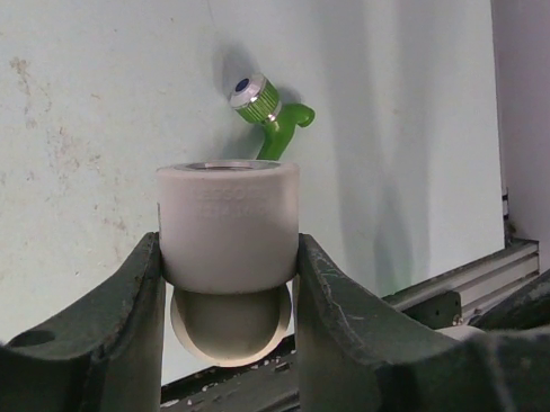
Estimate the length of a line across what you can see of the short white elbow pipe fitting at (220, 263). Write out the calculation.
Physical size ~ 3.3 cm
Opposite edges: (163, 263), (294, 263)
Size in pixels = 294 - 163 = 131 px
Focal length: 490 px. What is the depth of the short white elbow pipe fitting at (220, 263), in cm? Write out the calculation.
Depth = focal length * physical size / size in pixels = 490 * 3.3 / 131 = 12.3 cm
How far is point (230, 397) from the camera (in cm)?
44.2
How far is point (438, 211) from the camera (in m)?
0.605
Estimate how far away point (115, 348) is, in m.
0.071
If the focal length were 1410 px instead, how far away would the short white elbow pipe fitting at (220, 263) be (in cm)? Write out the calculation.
Depth = focal length * physical size / size in pixels = 1410 * 3.3 / 131 = 35.5 cm
